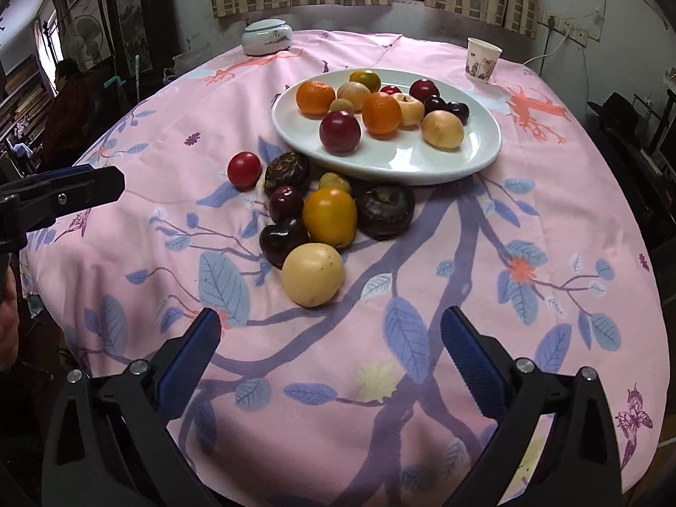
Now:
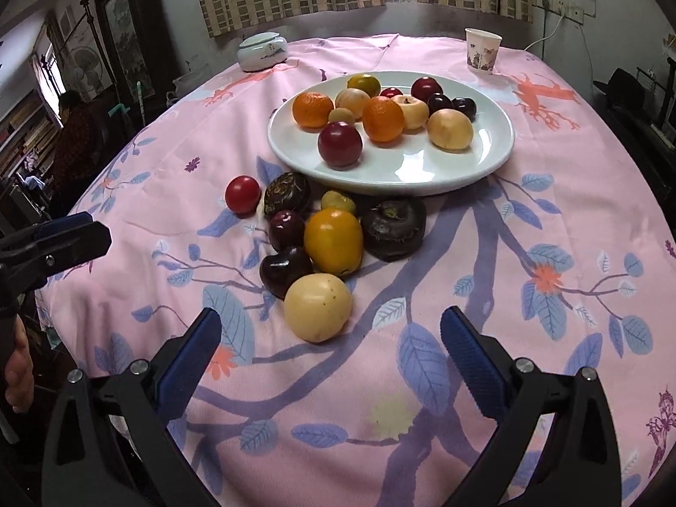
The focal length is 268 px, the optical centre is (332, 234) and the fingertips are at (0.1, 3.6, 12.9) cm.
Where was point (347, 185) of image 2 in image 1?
[344, 169]
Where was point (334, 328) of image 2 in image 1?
[328, 294]
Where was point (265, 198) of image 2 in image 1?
[266, 174]
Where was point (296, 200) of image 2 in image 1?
[297, 177]
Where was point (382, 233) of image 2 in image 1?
[375, 213]
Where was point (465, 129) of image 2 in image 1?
[457, 131]
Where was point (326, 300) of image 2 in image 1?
[323, 265]
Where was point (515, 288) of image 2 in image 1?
[492, 275]
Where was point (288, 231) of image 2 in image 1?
[288, 205]
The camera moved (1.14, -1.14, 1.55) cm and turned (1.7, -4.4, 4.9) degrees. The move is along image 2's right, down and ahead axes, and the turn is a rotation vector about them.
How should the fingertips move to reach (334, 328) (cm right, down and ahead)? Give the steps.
Same point in image 1: (328, 294)
Lens distortion: too large to triangulate
Depth ≈ 13.7 cm
Right of the camera ≈ 0.1 cm
Down from the camera ≈ 5.0 cm
From the fingertips = (right, down, depth) − fingertips = (0.1, 5.0, 13.7) − (0.1, 3.6, 12.9) = (0.0, 1.4, 0.8) cm
Would the fingertips close on that exact spot? maybe
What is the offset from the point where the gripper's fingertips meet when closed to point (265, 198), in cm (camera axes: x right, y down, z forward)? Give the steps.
Same point in image 1: (266, 174)
Lens distortion: small
Without the rotation = (266, 174) rotated by (-1.7, 4.4, -4.9) degrees = (283, 188)
Shift in x = 283 − 265 = 18 px
Pixels from centre = 283 − 332 = -49 px
Depth = (focal length × move right − pixels from centre × move ahead) / shift = (268 × 1.14 − (-49) × 1.55) / 18 = (305.52 − (-75.95)) / 18 = 381.47 / 18 = 21.2 cm
Right of the camera ≈ -5.5 cm
Down from the camera ≈ -3.0 cm
From the fingertips = (right, down, depth) − fingertips = (-5.5, -3.0, 21.2) − (0.1, 3.6, 12.9) = (-5.6, -6.6, 8.3) cm
Would the fingertips close on that exact spot? no
